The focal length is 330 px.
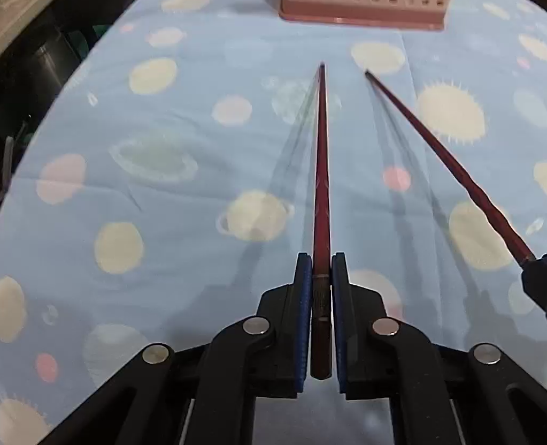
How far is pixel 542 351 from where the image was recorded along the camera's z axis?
0.477ft

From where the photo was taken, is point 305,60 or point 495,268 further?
point 305,60

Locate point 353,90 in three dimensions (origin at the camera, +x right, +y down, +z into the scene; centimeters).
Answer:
(6.2, -10.4, 24.0)

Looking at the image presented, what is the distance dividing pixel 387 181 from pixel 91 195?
203mm

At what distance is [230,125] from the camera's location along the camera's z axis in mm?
227

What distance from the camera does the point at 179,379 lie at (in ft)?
0.244

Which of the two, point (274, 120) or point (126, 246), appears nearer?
point (126, 246)

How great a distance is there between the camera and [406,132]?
0.721 ft

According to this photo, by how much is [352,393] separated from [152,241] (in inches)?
6.06

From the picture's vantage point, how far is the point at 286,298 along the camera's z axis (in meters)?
0.098

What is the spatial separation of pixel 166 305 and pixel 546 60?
0.475 m

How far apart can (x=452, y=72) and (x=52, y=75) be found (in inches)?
23.81

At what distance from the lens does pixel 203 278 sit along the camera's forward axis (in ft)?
0.597

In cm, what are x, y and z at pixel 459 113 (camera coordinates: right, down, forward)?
(15.1, -8.7, 22.7)

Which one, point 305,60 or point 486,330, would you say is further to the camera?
point 305,60

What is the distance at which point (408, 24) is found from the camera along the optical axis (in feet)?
0.918

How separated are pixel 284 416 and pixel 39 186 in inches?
9.11

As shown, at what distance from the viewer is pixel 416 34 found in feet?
0.903

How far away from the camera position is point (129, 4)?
21.79 inches

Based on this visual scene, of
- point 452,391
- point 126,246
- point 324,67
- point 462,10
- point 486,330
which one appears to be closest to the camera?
point 452,391

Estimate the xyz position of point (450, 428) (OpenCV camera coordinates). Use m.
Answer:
(0.031, 0.041, 0.047)

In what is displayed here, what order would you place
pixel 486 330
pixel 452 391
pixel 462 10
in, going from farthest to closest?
pixel 462 10 → pixel 486 330 → pixel 452 391

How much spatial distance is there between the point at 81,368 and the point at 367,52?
330 millimetres
